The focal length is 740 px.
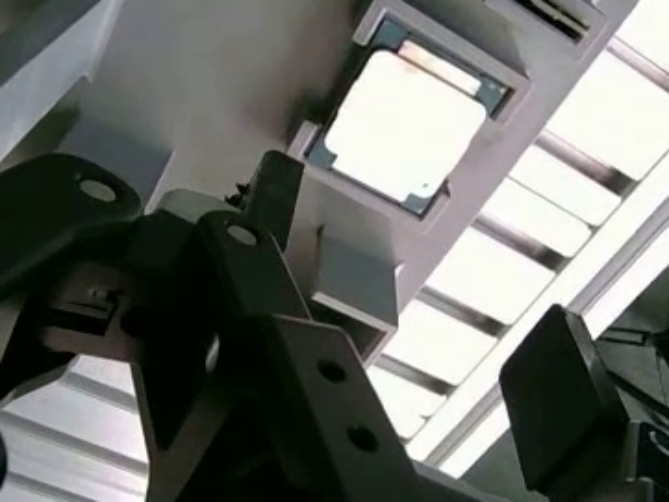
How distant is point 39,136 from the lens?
26.5 centimetres

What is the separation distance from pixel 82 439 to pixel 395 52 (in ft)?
0.79

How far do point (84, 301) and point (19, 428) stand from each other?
287 mm

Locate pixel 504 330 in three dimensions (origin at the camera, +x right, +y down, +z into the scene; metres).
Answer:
(0.074, 0.035, 0.316)

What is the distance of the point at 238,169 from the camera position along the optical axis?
0.27m

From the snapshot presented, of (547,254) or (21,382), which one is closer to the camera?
(21,382)

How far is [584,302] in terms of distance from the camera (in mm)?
307

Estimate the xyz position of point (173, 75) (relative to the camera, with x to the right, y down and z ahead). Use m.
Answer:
(-0.053, -0.058, 0.252)

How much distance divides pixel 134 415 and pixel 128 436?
0.01 metres

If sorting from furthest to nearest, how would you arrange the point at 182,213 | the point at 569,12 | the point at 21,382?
the point at 569,12, the point at 182,213, the point at 21,382

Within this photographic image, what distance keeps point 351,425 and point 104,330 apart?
0.04m

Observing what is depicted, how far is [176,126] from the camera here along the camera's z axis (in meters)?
0.26

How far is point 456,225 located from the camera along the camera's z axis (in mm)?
279

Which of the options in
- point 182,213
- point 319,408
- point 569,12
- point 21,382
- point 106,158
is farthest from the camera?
point 106,158

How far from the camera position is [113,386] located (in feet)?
1.10

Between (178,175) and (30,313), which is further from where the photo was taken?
(178,175)

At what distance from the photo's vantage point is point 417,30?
0.23 m

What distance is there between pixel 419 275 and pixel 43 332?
206mm

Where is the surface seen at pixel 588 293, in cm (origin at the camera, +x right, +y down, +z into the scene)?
(10.7, 1.8, 30.5)

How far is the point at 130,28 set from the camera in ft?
0.80

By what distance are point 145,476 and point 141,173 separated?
0.18 meters

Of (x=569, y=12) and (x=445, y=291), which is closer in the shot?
(x=569, y=12)

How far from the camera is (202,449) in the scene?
0.10 m
